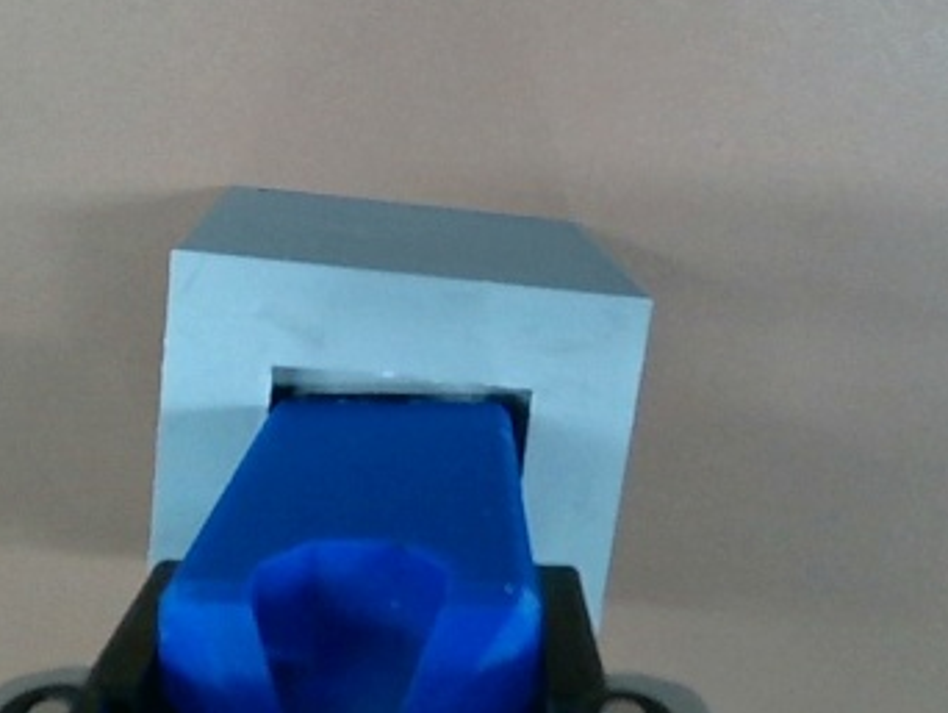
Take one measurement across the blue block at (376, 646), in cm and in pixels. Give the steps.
Physical size ≈ 4.4 cm
Opposite edges: (162, 646), (539, 646)
Size in pixels = 539 - 162 = 377 px
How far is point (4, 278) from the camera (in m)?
0.271
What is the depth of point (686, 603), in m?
0.305
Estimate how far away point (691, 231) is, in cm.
28.4
